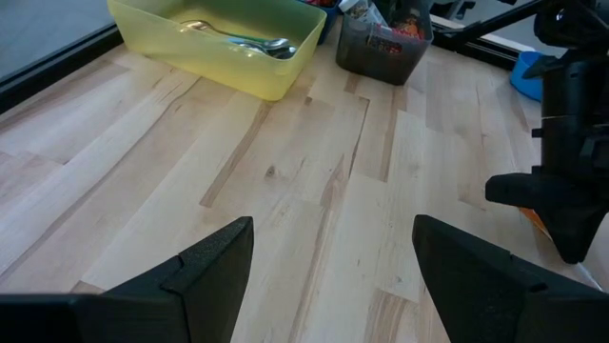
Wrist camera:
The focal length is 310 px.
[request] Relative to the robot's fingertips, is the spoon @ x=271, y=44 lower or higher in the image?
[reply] higher
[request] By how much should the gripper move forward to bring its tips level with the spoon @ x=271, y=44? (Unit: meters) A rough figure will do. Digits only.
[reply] 0.42
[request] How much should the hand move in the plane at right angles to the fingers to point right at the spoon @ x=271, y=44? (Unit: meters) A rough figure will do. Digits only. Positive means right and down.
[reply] [-0.07, -0.08]
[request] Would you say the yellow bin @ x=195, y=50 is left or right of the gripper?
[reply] left
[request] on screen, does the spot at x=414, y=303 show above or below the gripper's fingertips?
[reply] below
